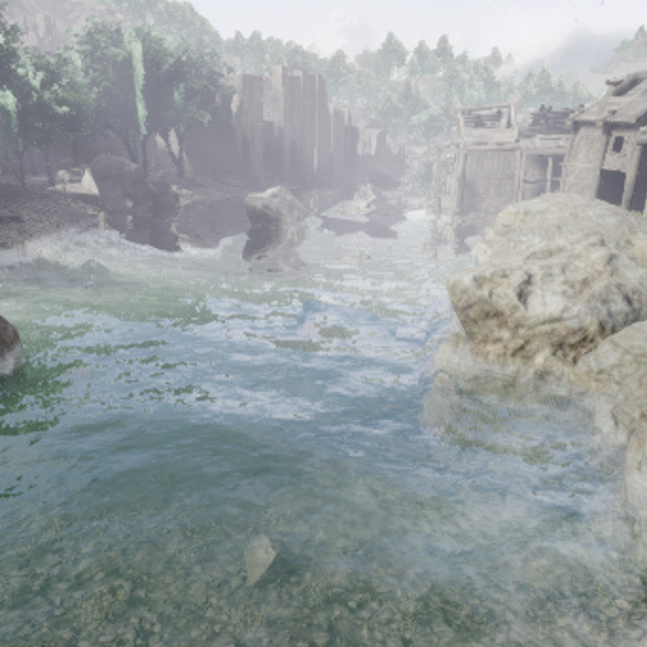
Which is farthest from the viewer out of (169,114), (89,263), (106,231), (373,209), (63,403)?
(373,209)

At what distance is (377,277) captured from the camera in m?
30.3

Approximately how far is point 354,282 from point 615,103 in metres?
22.6

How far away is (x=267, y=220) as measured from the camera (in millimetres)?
37814

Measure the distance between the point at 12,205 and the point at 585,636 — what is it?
3483 cm

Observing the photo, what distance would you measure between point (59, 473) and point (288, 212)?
3046 centimetres

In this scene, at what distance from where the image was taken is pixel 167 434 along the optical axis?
12.6m

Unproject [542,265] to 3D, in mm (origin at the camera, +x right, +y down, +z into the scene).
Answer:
(5409, -1404, 14534)

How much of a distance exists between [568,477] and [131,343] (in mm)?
12904

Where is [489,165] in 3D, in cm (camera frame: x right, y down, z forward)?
(1511, -1418, 5417)

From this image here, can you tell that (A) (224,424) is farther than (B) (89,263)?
No

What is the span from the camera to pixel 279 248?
1347 inches

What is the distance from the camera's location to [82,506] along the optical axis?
991 cm

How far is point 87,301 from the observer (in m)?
22.0

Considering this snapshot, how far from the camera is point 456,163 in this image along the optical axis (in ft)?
193

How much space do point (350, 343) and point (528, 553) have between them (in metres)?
11.5

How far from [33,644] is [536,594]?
614 centimetres

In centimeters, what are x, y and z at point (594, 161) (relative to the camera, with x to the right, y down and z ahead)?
(1750, -1033, 3789)

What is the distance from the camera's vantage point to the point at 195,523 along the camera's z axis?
9.35 metres

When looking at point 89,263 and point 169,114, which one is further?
point 169,114

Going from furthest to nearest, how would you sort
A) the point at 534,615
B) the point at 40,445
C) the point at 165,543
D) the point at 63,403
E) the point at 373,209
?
the point at 373,209, the point at 63,403, the point at 40,445, the point at 165,543, the point at 534,615

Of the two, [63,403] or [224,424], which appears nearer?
[224,424]

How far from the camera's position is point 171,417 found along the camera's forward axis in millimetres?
13566
